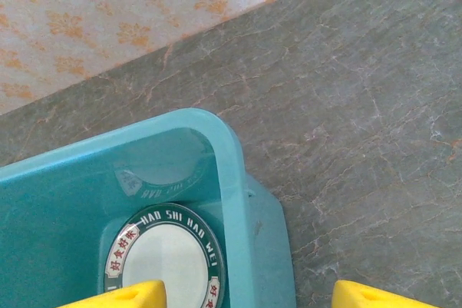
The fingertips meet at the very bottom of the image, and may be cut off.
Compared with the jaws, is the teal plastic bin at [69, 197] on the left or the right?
Left, judging by the image.
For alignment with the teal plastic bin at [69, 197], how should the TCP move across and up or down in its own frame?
Move the gripper 20.0 cm left and 8.8 cm down.
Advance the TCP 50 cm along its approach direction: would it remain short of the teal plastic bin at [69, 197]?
no
